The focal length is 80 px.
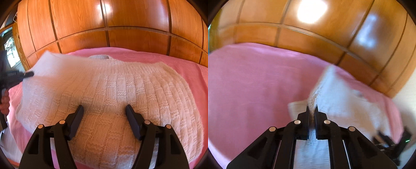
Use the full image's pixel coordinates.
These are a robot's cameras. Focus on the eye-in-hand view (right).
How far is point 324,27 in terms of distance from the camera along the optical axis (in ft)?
1.125

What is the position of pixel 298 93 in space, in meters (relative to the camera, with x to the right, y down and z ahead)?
(-0.043, 0.024, 0.244)

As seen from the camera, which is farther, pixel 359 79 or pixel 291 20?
pixel 359 79

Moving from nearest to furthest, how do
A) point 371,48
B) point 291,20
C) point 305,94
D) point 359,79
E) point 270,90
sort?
point 270,90 → point 305,94 → point 291,20 → point 371,48 → point 359,79

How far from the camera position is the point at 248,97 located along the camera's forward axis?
16.6 centimetres

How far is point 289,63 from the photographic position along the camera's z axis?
1.090 ft

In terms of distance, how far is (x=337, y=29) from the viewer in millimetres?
345

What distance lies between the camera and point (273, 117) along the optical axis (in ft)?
0.545

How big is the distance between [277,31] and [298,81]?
0.345 m

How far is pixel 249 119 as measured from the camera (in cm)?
13.2

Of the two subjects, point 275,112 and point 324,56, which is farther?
point 324,56

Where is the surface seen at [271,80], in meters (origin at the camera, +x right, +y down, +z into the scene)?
(-0.132, -0.015, 0.235)

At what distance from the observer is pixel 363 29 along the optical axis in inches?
12.33

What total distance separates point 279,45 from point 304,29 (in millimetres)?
179

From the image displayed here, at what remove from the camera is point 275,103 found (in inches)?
7.52

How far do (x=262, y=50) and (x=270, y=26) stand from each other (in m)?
0.164

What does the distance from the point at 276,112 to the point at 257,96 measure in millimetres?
74
